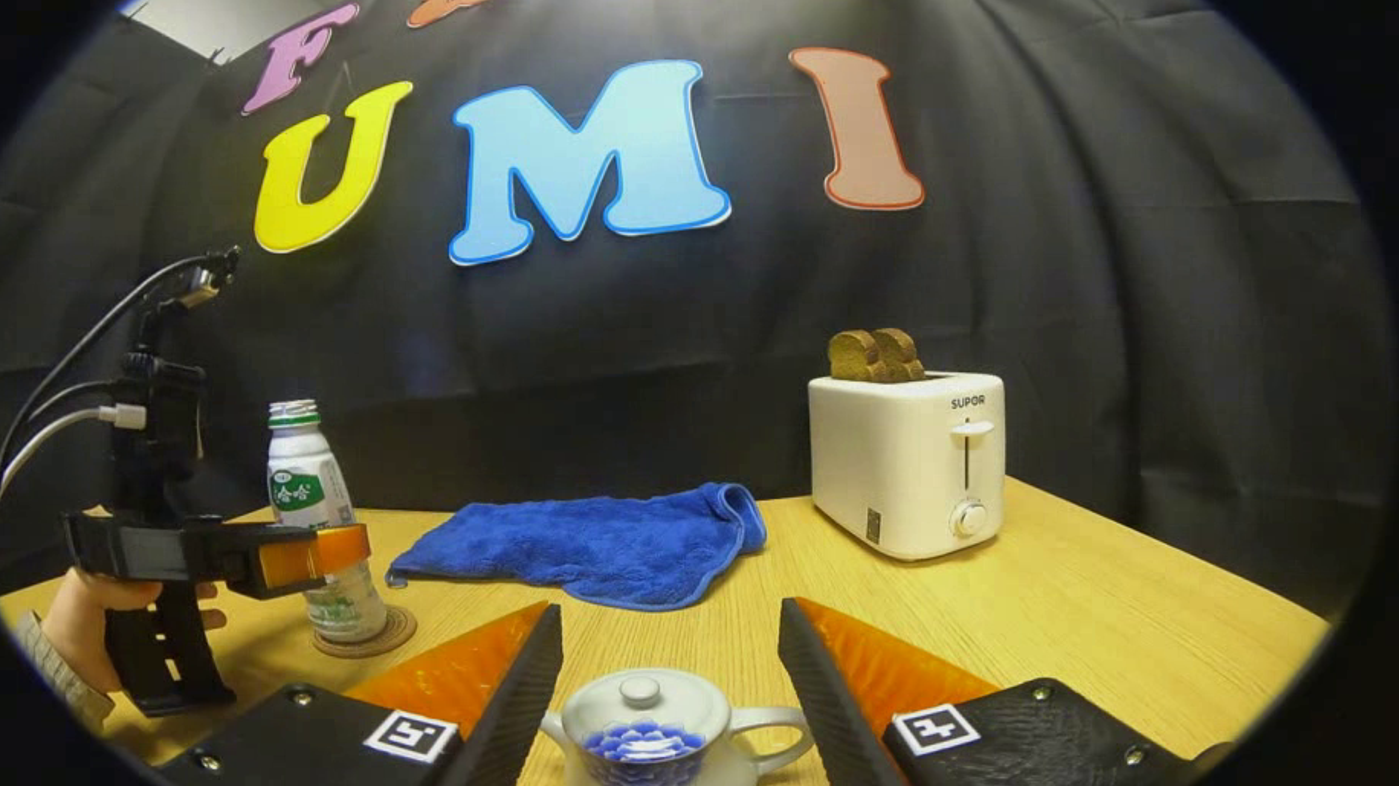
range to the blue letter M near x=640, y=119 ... 557 mm.
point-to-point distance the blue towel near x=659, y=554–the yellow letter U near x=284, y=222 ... 785 mm.
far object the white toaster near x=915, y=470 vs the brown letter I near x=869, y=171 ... The brown letter I.
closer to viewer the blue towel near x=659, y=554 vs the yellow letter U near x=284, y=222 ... The blue towel.
